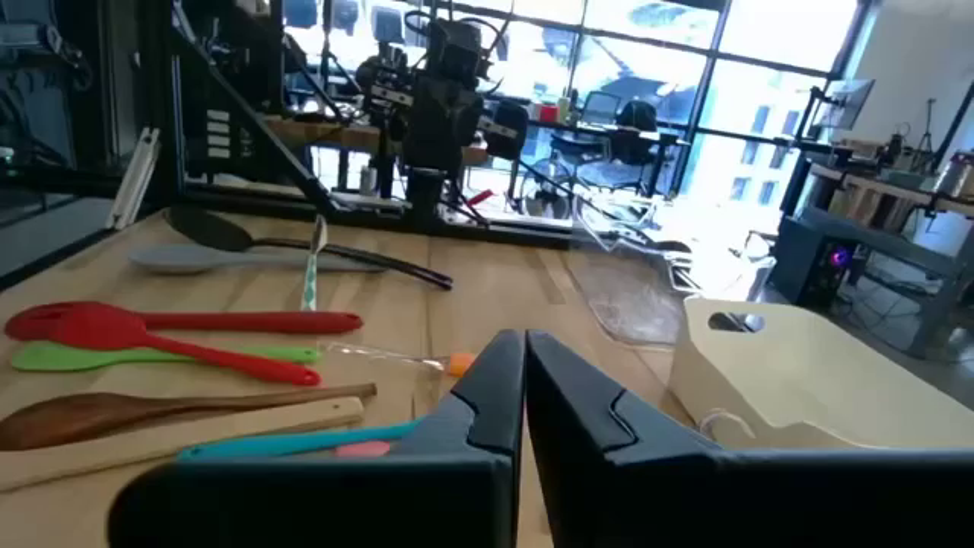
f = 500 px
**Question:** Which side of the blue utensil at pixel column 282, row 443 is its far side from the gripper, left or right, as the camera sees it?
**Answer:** Left

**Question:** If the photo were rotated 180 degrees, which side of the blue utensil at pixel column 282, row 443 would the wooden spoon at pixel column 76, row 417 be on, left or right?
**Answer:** Right

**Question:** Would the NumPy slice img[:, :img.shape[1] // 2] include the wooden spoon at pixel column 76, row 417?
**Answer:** Yes

